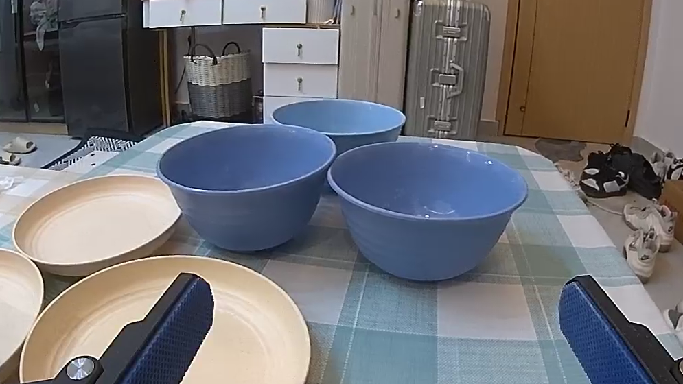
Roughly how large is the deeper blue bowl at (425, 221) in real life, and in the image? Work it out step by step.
Real span ≈ 12.5 cm
Edges: (341, 203), (507, 220)
Span in pixels = √((507 − 341)² + (220 − 203)²) = 167 px
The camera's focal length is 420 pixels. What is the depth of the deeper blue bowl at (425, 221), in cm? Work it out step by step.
Distance = focal length × real span ÷ span in pixels = 420 × 12.5 ÷ 167 = 31.4 cm
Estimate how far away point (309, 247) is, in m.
0.392
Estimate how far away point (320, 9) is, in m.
2.019
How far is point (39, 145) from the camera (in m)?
1.907
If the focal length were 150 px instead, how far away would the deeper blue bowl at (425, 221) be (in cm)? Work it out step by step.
Distance = focal length × real span ÷ span in pixels = 150 × 12.5 ÷ 167 = 11.2 cm
